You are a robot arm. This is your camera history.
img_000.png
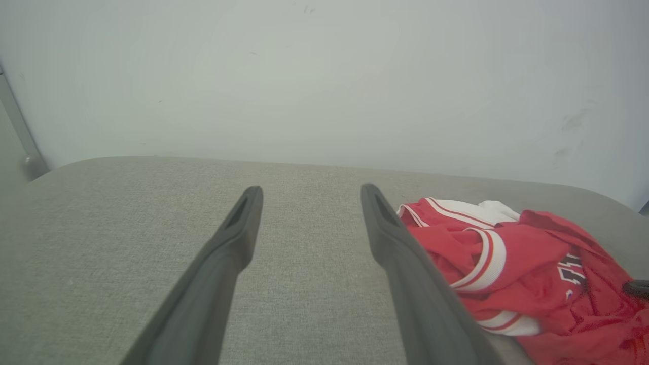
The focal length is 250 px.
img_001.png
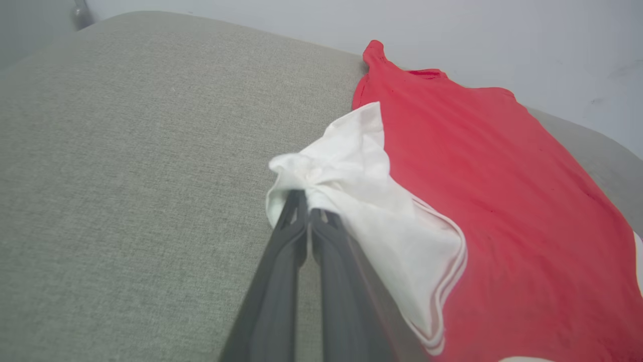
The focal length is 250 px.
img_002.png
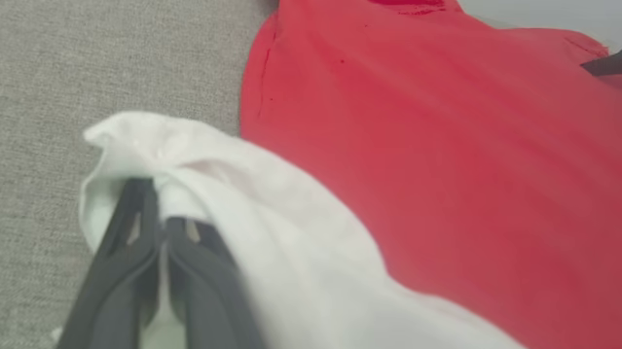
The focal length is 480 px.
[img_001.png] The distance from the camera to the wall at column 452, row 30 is 55.7 cm.
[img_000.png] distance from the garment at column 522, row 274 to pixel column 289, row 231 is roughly 21.7 cm
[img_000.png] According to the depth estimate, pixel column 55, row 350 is 15.5 cm from the camera.
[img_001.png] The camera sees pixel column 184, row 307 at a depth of 14.1 cm.
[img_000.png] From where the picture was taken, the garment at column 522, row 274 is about 19.0 cm away.
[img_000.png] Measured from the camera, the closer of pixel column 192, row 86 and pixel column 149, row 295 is pixel column 149, row 295.
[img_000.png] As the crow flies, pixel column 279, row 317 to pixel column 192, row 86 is 51.7 cm.
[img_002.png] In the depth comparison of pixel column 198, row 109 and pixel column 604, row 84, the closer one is pixel column 198, row 109.
